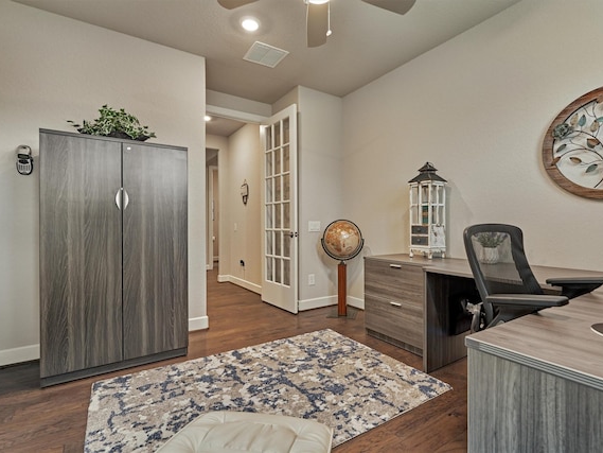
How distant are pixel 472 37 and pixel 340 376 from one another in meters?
3.10

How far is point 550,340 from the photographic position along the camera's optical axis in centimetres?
89

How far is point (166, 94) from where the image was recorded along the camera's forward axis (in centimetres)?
314

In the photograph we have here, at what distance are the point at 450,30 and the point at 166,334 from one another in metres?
3.65

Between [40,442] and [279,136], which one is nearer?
[40,442]

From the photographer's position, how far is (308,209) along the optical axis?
4046 mm

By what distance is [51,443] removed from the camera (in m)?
1.61

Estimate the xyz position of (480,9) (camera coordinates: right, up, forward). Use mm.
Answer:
(1473, 1786, 2521)

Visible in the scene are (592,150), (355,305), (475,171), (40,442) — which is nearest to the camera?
(40,442)

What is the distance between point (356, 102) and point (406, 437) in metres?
3.69

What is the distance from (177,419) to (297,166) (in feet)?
9.65

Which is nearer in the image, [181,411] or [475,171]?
[181,411]

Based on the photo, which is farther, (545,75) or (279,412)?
(545,75)

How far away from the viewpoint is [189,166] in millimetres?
3231

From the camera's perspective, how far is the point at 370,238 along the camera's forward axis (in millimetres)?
3890

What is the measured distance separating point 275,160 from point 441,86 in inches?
86.9

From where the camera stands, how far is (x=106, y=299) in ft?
7.73

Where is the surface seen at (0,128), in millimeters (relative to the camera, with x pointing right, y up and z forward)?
(-2341, 760, 2500)

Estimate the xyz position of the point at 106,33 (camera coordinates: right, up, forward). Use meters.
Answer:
(-1.76, 1.75, 2.88)

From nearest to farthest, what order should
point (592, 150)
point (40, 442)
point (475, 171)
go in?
1. point (40, 442)
2. point (592, 150)
3. point (475, 171)

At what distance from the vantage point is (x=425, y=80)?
3203 mm

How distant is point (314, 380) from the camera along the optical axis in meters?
2.16

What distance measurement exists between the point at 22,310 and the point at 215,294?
264 centimetres
